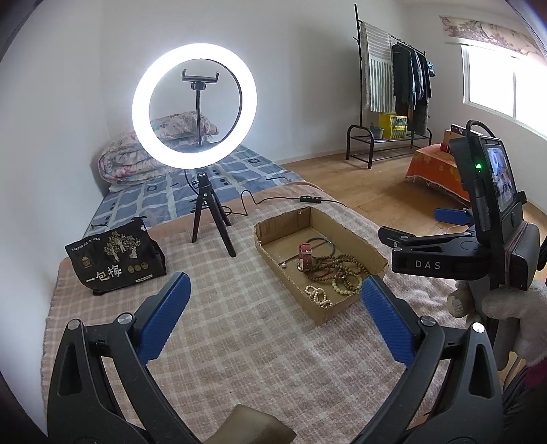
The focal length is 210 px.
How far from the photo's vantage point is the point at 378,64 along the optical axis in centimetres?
146.5

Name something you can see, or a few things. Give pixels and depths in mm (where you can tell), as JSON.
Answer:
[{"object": "box", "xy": [322, 314], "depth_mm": 288}, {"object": "lit ring light", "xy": [195, 105]}, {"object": "black snack bag", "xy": [114, 259], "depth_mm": 369}, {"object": "watch", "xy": [305, 254], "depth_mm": 391}]

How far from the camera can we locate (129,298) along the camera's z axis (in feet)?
1.196

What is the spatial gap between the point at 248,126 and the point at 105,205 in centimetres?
95.8

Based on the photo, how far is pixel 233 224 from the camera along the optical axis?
1.954ft

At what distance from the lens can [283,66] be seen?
1538mm

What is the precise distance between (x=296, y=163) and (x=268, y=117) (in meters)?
0.529

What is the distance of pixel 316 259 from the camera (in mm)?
442

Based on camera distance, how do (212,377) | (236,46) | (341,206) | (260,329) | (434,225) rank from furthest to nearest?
1. (236,46)
2. (434,225)
3. (341,206)
4. (260,329)
5. (212,377)

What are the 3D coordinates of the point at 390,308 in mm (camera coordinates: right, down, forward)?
(52, 42, 78)

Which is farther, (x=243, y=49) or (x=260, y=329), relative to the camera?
(x=243, y=49)

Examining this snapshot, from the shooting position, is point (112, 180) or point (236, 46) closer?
point (112, 180)

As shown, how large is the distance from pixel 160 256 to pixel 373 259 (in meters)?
0.478

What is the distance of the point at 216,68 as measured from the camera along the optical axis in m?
0.335

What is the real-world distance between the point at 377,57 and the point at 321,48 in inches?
22.17

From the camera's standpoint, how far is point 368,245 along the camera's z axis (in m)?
0.387

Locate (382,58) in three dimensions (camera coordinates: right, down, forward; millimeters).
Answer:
(1075, -1557, 1447)

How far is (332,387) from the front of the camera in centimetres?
21.9
